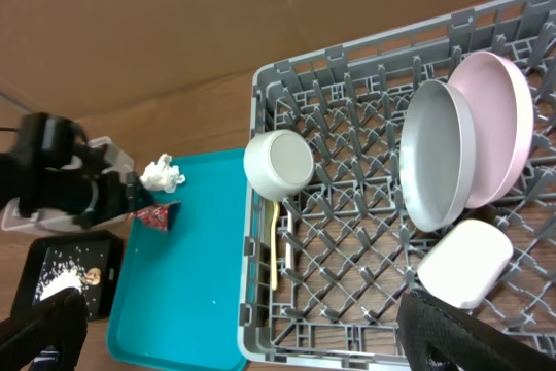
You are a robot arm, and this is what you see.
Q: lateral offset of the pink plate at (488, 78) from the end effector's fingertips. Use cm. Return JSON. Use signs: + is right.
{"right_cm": 28.2}
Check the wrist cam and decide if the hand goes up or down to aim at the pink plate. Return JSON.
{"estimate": "up"}
